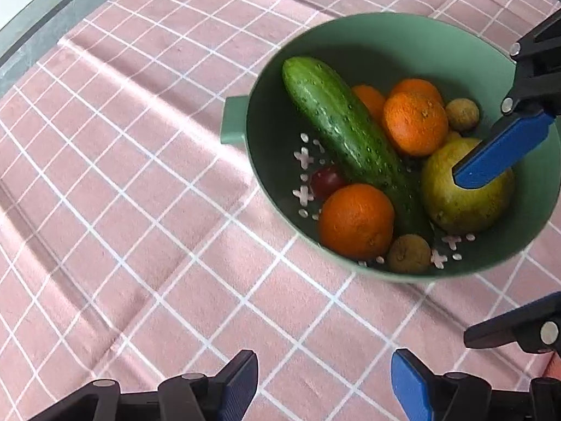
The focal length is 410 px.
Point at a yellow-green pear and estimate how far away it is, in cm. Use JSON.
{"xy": [466, 200], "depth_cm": 23.7}
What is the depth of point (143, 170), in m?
0.302
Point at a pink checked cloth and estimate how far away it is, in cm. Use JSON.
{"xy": [102, 202], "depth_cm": 29.4}
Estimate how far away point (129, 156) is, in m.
0.306
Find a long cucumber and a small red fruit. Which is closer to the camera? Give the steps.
Long cucumber: at (349, 127), depth ≈ 23.7 cm
Small red fruit: at (326, 178), depth ≈ 27.0 cm
Comparison: 23.7 < 27.0
Closer: long cucumber
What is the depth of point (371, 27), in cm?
25.6
